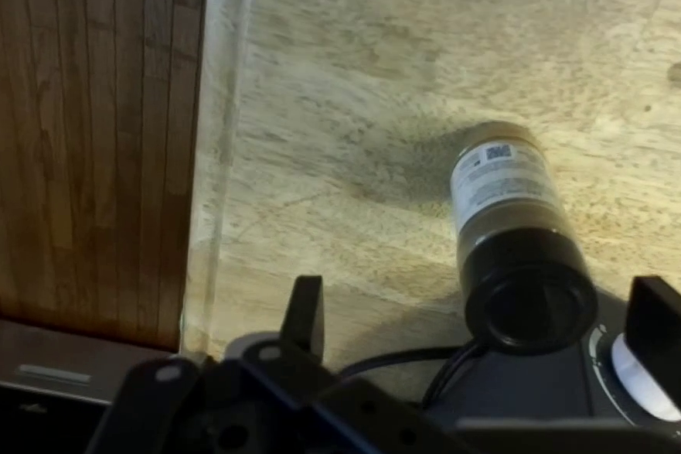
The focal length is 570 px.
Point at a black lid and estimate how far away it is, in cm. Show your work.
Position in the image: (530, 295)
Opposite edges: (465, 299), (591, 283)
Apparent size = √((591 - 465)² + (299 - 283)²) = 127 px
Physical size ≈ 4.0 cm
Depth = focal length × physical size / apparent size = 570 × 4.0 / 127 = 18.0 cm
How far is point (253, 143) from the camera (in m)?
0.267
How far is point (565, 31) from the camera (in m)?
0.229
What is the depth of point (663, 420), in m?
0.231
